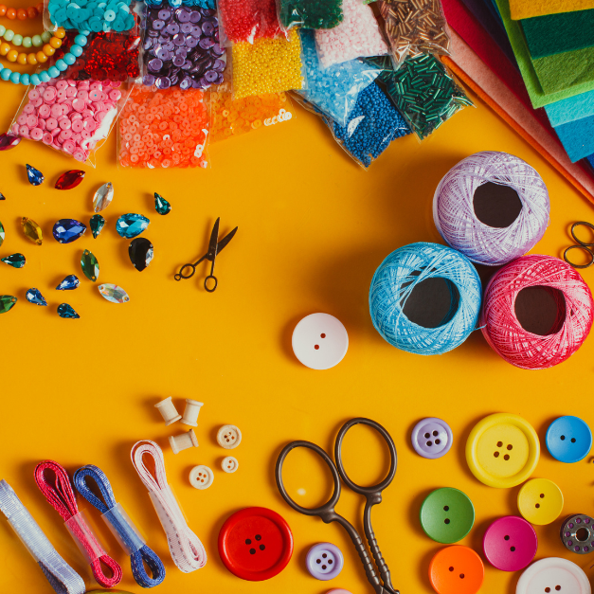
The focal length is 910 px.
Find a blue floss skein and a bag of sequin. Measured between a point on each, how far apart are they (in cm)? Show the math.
Blue floss skein: pixel (120, 526), depth ≈ 47.2 cm
Bag of sequin: pixel (70, 115), depth ≈ 48.0 cm
Gap across the image ≈ 21.7 cm
Depth gap = 48.0 − 47.2 = 0.8 cm
Distance = √(gap across the image² + depth gap²) = √(21.7² + 0.8²) = 21.7 cm
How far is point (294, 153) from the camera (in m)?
0.490
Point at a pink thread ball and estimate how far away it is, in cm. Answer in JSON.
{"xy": [512, 328], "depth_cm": 43.6}
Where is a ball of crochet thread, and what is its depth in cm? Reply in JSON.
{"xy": [403, 287], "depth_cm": 43.7}
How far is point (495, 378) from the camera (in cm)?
48.7
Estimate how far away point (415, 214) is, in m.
0.488
